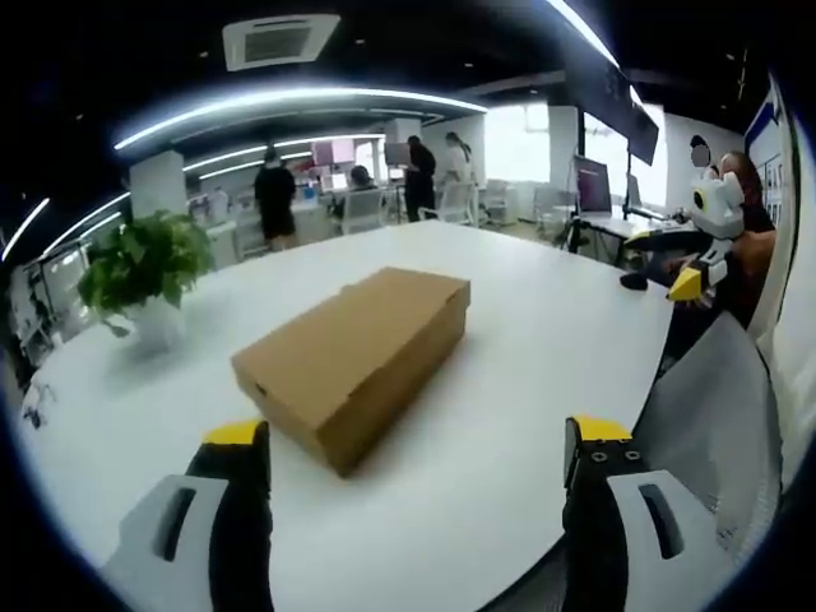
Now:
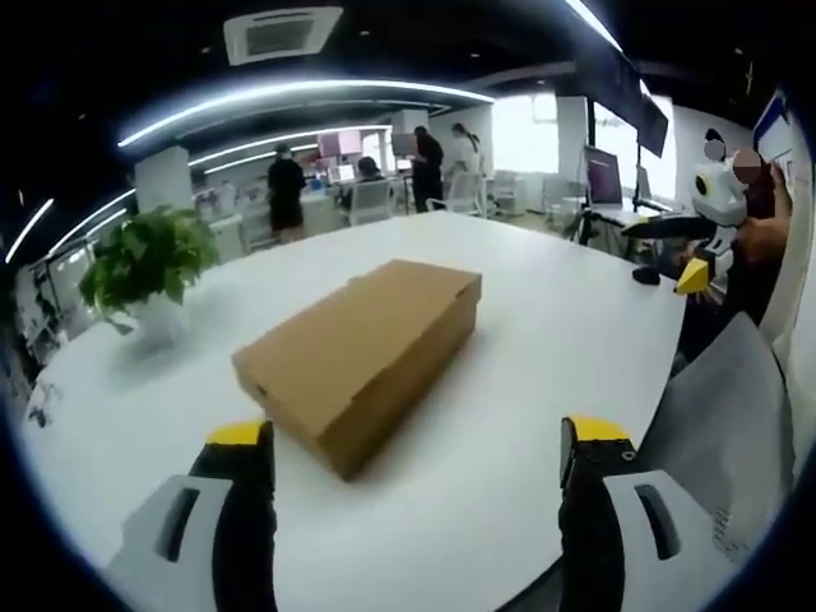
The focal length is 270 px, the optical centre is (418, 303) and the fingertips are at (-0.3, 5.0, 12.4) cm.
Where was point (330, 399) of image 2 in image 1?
[326, 396]
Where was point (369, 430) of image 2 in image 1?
[361, 432]
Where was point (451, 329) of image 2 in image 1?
[441, 334]
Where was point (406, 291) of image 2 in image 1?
[397, 298]
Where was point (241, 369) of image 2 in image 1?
[240, 369]
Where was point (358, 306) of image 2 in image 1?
[350, 313]
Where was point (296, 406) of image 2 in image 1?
[294, 403]
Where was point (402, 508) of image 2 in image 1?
[396, 504]
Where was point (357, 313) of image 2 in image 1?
[351, 318]
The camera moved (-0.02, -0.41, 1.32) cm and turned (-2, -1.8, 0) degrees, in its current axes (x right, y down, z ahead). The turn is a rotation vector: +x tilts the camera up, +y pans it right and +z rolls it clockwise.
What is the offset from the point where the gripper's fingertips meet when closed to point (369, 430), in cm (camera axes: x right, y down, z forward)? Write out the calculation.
Match in image 1: (361, 432)
Lens distortion: too large to triangulate
Depth ≈ 21.9 cm
Right of the camera ≈ -4.4 cm
Down from the camera ≈ 11.3 cm
Offset = (right, down, depth) - fingertips = (-4.4, 11.3, 21.9) - (-0.3, 5.0, 12.4) = (-4.1, 6.3, 9.5) cm
Between the fingers? no
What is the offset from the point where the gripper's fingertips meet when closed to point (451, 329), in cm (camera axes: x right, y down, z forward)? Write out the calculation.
Match in image 1: (441, 334)
Lens distortion: small
Without the rotation = (441, 334) rotated by (2, 1.8, 0) degrees = (449, 325)
Shift in y = 325 - 329 = -4 px, too small to triangulate
Depth ≈ 32.5 cm
Right of the camera = (x - centre x) · depth / focal length = (451 - 418) · 32.5 / 270 = 4.0 cm
Down from the camera = (y - centre y) · depth / focal length = (329 - 303) · 32.5 / 270 = 3.1 cm
Offset = (right, down, depth) - fingertips = (4.0, 3.1, 32.5) - (-0.3, 5.0, 12.4) = (4.3, -1.9, 20.1) cm
Between the fingers? no
